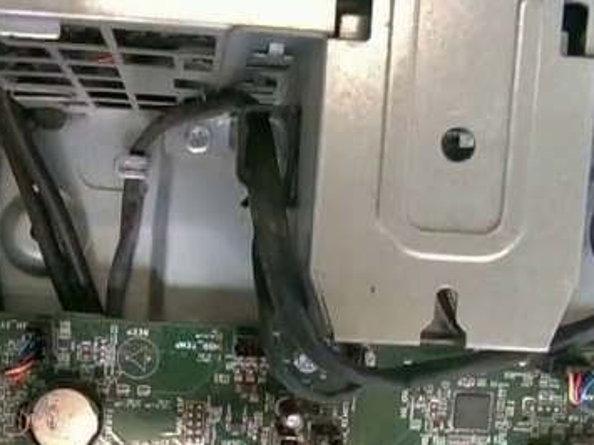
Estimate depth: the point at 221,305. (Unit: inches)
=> 8.2 inches
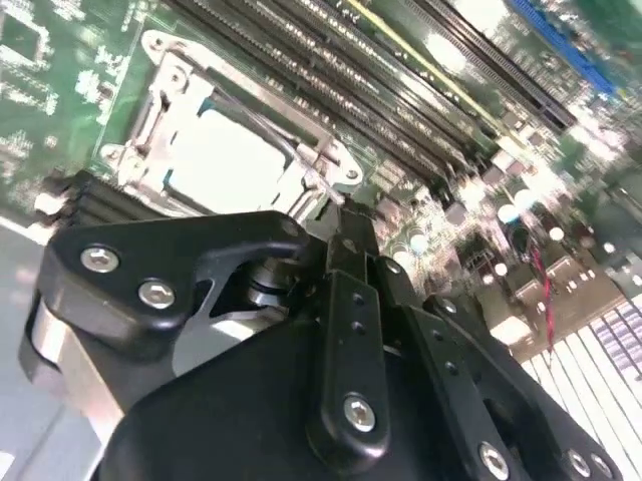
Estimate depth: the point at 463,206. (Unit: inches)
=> 6.4 inches
